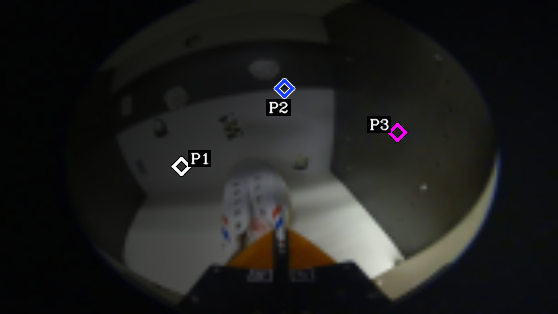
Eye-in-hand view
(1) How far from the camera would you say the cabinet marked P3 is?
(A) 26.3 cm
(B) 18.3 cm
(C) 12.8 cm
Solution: (C)
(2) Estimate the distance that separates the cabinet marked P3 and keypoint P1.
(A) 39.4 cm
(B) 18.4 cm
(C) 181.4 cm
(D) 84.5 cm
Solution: (A)
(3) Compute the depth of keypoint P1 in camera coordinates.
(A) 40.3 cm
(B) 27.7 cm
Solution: (B)
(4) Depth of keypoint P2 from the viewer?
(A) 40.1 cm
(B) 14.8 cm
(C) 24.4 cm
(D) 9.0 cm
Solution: (C)
